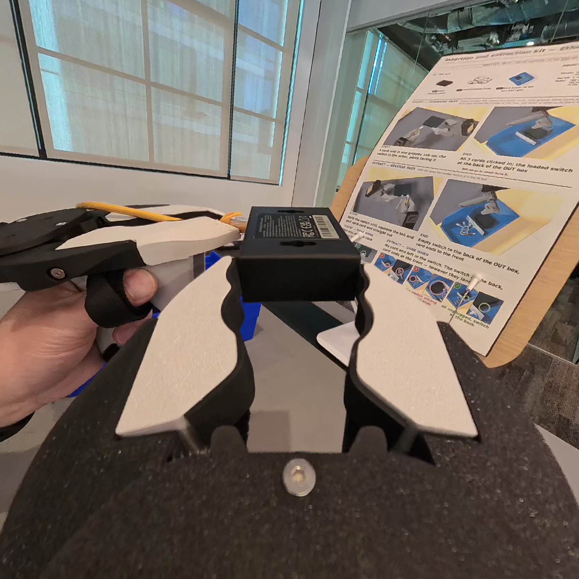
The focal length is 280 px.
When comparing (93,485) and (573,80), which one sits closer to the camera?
(93,485)

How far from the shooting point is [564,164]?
0.955 ft

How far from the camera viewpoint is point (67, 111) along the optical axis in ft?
7.10

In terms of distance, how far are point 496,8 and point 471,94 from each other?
3.63m

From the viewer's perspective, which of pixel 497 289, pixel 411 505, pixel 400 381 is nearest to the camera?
pixel 411 505

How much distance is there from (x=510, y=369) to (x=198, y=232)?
2.34 metres

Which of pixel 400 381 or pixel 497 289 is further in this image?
pixel 497 289

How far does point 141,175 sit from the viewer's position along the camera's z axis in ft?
8.45

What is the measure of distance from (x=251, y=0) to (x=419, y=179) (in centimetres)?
343.8

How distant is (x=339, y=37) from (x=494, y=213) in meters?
3.57

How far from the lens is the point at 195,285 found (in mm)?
106

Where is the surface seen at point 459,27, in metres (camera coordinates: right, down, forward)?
(1.860, -2.863, 2.898)

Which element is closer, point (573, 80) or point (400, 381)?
point (400, 381)

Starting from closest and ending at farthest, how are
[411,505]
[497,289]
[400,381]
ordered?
[411,505], [400,381], [497,289]

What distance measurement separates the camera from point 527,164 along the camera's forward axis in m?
0.31

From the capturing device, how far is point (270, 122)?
10.523 feet

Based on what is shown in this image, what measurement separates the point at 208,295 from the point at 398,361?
67 mm

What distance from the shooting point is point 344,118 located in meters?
3.37

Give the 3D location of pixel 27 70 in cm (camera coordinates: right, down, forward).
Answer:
(-180.8, -151.5, 196.5)

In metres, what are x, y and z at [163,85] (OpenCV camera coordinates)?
(-1.106, -1.804, 2.460)

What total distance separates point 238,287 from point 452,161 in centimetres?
39.6

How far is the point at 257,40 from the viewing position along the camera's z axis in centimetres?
277.8

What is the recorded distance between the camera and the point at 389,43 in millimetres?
3857
